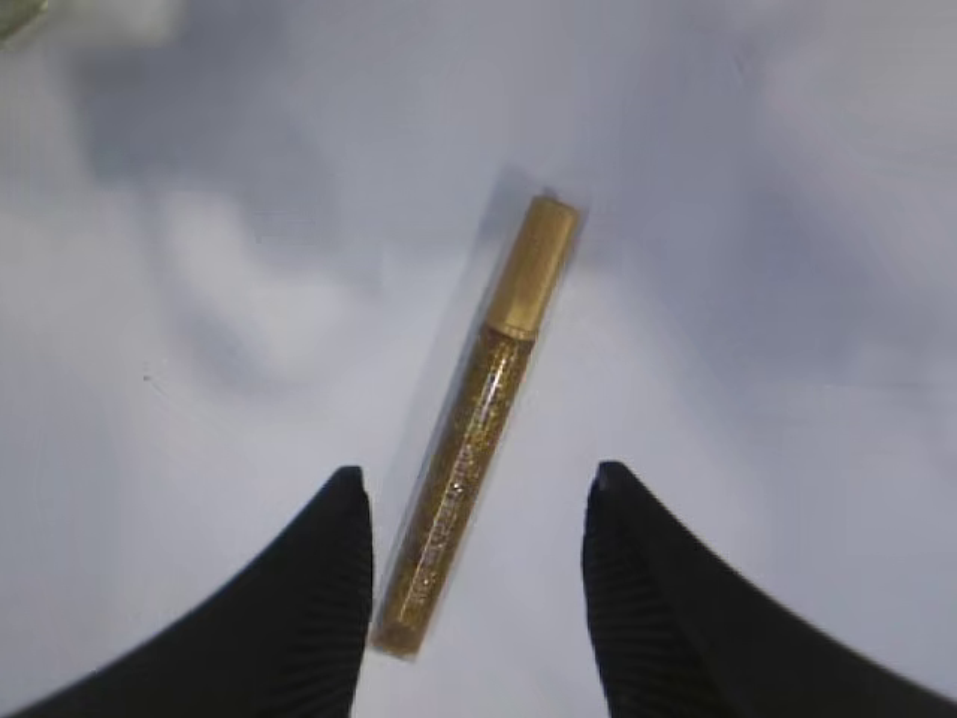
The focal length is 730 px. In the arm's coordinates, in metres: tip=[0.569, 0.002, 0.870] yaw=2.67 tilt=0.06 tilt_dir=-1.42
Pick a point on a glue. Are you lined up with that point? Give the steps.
Glue: at (476, 427)
Spot straight below the gripper: (478, 345)
Gap right in the image ≈ -0.001 m
Gap up in the image ≈ -0.021 m
Image right, in the arm's axes = (cos(yaw), sin(yaw)) = (cos(2.67), sin(2.67)) = (-0.891, 0.454)
Image up, in the arm's axes = (-sin(yaw), cos(yaw)) = (-0.454, -0.891)
Move = gap right × image right + gap up × image up = -0.001 × (-0.891, 0.454) + (-0.021) × (-0.454, -0.891) = (0.010, 0.018) m
New position = tip + move = (0.569, 0.002) + (0.010, 0.018) = (0.579, 0.020) m
Distance to move = √(0.010² + 0.018²) = 0.021 m
Lined up (within 0.02 m)? 0.021 ≥ 0.02, so no
